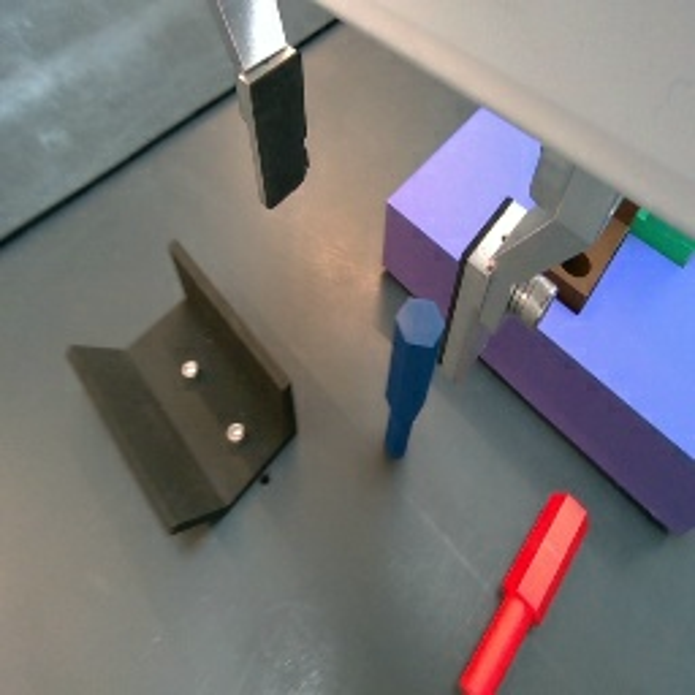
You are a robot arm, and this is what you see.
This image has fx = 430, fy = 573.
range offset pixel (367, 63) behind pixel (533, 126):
39.9cm.
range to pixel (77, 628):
22.9cm.
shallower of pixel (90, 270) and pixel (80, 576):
Pixel (80, 576).
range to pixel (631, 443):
23.6cm.
